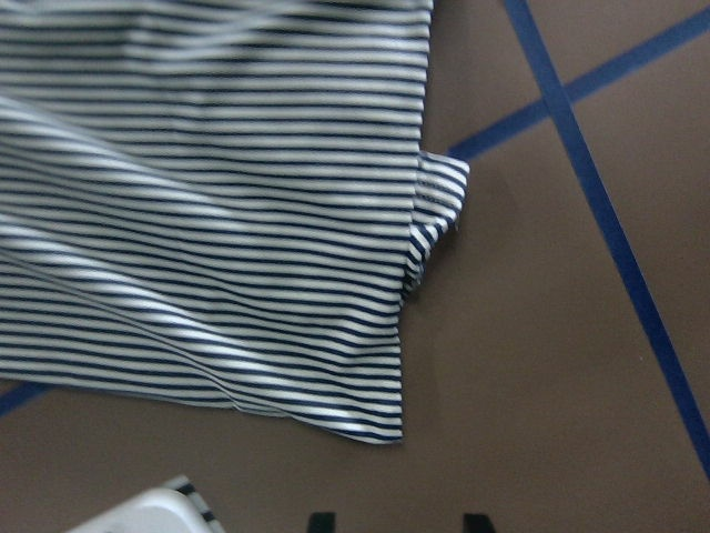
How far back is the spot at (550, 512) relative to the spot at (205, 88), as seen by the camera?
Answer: 42 mm
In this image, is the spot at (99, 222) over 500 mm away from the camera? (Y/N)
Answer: N
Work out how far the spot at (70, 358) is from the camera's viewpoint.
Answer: 271 mm
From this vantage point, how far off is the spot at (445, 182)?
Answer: 251 mm
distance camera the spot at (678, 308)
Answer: 268 mm
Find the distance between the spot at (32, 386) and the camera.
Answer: 276 mm
